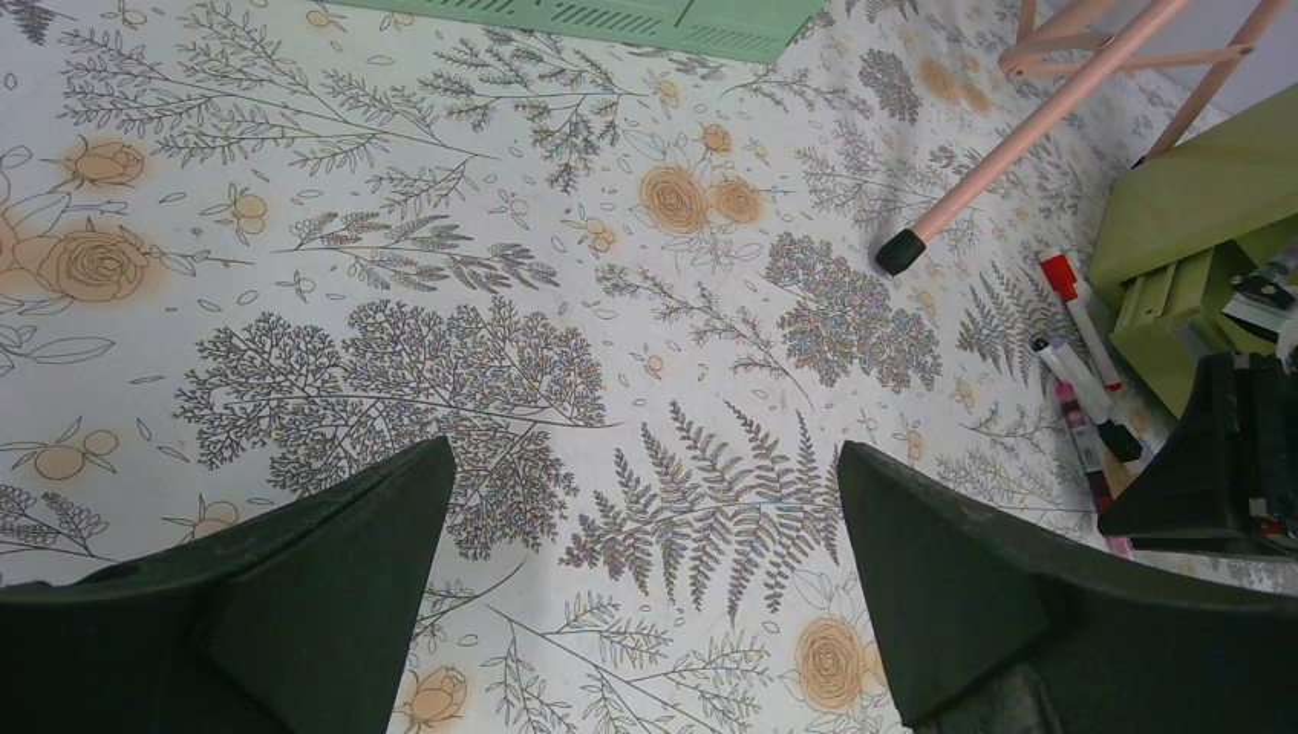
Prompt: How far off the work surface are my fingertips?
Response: 12.6 cm

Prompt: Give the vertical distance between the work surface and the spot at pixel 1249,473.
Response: 9.0 cm

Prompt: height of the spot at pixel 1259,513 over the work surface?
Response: 9.3 cm

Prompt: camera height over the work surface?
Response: 25.9 cm

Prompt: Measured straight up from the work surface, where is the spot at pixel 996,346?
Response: 0.0 cm

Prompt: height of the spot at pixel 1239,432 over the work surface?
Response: 9.0 cm

